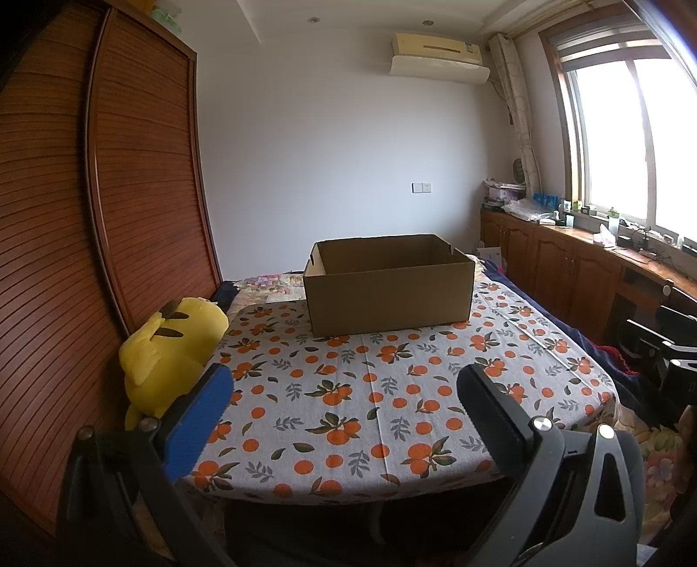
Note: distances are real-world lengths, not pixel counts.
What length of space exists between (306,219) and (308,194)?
21.1 cm

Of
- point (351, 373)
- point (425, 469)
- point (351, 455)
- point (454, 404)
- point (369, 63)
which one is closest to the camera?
point (425, 469)

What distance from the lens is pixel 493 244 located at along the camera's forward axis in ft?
6.811

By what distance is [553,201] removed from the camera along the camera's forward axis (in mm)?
1499

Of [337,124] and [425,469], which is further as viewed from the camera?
[337,124]

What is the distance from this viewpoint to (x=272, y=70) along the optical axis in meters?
1.617

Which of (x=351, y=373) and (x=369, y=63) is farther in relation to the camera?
(x=369, y=63)

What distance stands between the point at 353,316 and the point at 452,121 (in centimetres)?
225.8

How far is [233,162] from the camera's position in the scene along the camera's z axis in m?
1.920

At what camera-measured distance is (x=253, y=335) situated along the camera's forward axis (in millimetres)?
508

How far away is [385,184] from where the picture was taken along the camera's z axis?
2.089 metres

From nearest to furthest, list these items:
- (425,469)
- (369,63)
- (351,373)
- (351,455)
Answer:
1. (425,469)
2. (351,455)
3. (351,373)
4. (369,63)

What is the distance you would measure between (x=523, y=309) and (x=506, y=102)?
8.055 feet

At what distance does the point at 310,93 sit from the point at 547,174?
6.679ft

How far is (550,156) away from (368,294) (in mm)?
2158

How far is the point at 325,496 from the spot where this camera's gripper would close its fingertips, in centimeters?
19.7

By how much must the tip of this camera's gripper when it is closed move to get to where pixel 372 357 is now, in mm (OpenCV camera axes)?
(43, 75, 290)

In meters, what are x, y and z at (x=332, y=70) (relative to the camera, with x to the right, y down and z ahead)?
(-0.115, -1.799, 1.659)

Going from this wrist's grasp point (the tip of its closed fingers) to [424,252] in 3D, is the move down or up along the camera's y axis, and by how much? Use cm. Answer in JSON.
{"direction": "up", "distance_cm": 12.9}

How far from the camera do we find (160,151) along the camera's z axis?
0.752 meters

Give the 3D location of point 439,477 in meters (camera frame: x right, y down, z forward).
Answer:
(0.097, 0.195, 0.216)

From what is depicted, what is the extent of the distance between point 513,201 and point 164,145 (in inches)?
91.51

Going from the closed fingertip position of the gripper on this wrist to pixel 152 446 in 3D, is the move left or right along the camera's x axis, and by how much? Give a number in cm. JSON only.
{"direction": "left", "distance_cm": 5.8}

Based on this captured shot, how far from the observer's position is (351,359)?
0.422 m

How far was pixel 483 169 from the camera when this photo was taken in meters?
2.046

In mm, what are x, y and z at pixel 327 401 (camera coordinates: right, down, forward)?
(-25, 151, 340)

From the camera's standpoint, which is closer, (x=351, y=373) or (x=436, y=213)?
(x=351, y=373)
